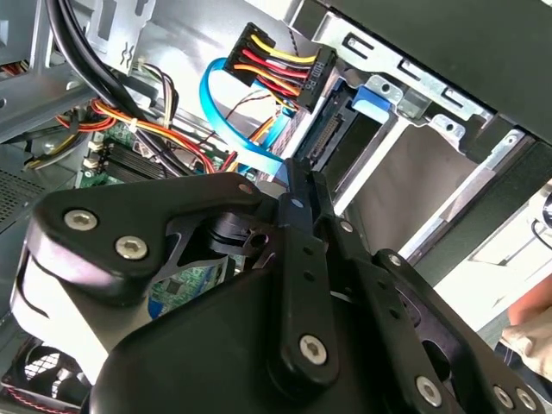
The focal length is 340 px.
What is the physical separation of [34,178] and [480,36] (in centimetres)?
36.5

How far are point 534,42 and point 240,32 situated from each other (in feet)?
0.717

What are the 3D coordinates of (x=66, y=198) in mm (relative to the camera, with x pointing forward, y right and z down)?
(75, -46, -1)

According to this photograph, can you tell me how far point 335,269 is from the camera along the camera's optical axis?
109mm

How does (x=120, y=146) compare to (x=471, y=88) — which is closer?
(x=471, y=88)

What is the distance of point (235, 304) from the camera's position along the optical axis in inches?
2.98

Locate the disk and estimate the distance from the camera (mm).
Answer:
[332,139], 168 mm

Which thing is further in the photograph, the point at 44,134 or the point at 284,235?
the point at 44,134

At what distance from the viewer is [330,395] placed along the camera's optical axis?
6.5 cm

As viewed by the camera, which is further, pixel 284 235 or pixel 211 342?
pixel 284 235

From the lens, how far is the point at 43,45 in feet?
0.641

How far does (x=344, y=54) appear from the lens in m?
0.132

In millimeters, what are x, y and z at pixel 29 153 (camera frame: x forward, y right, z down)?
(341, -248, -52)

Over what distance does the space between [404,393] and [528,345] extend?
0.556 metres

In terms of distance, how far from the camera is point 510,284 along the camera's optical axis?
0.408m

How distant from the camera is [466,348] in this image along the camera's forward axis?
0.089 metres

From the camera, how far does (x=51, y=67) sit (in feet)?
0.695

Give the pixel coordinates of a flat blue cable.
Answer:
[228, 121]

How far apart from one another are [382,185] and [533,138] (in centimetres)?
14.9
